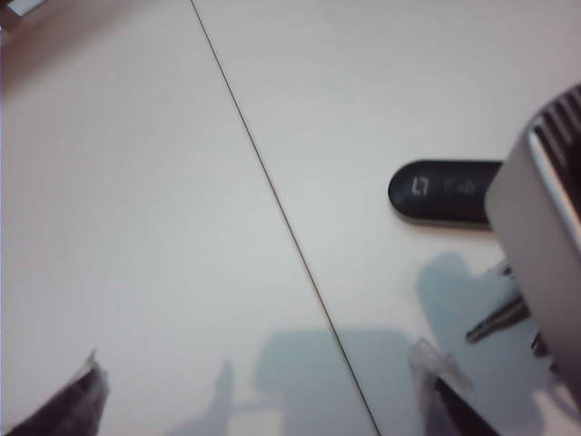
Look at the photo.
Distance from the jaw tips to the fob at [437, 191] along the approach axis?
12.4cm
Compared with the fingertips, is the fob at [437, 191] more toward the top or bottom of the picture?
Top
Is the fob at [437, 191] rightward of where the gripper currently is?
Yes
